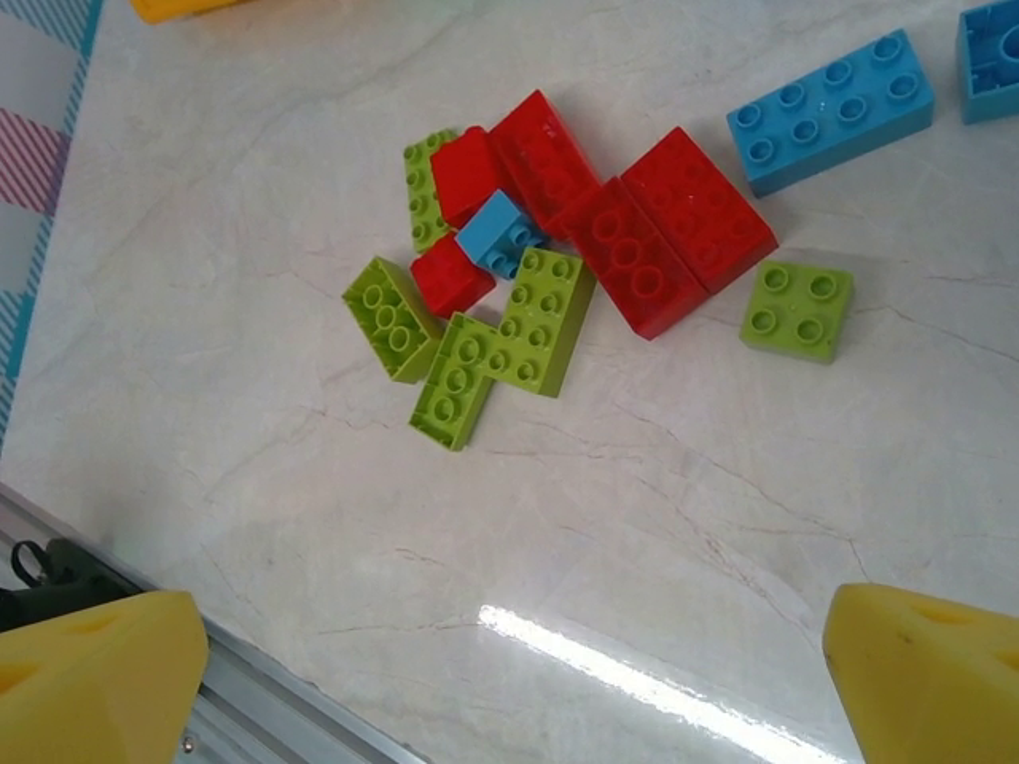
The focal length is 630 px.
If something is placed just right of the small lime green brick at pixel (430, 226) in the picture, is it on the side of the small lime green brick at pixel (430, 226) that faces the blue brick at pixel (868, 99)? Yes.
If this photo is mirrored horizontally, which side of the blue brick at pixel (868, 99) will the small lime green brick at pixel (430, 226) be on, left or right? Right.
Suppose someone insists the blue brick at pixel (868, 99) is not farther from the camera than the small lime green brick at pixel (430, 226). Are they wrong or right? Right.
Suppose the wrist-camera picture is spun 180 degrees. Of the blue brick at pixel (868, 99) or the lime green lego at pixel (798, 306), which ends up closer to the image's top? The lime green lego.
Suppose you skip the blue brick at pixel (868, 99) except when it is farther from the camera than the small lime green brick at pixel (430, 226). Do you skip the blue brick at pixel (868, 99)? Yes.
